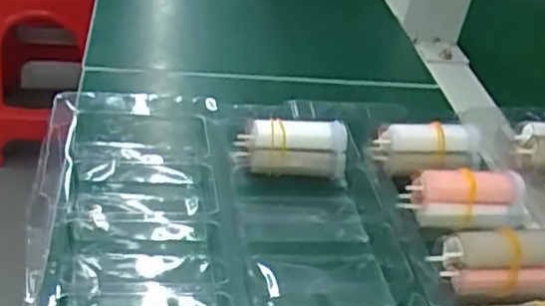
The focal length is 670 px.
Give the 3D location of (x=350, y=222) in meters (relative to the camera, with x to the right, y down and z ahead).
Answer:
(0.046, 0.041, 0.400)

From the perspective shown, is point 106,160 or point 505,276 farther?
point 106,160

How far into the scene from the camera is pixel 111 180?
15.32 inches

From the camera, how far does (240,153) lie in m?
0.410

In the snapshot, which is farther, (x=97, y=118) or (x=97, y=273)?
(x=97, y=118)

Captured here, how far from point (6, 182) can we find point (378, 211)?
90.7cm

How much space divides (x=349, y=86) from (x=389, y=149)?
0.333ft

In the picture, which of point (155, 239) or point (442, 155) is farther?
point (442, 155)

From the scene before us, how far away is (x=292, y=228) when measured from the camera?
38.9 centimetres

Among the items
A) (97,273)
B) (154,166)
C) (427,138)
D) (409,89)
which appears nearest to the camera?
(97,273)

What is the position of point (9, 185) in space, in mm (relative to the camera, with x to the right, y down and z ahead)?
(-465, 57, 1141)

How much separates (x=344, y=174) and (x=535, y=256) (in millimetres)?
116

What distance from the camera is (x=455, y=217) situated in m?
0.392

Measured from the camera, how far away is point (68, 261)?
34.1 centimetres

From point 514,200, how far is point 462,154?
0.049 meters

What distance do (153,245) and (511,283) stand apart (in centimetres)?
19.0

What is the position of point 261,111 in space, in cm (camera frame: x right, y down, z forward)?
(-0.7, -2.6, 42.4)

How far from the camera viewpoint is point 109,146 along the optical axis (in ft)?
1.331

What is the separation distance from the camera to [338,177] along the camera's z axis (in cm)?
42.0

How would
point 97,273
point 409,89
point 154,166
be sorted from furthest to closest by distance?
point 409,89 > point 154,166 > point 97,273

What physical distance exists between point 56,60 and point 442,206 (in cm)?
87.4

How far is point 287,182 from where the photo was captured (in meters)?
0.416

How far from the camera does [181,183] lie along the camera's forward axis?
397mm
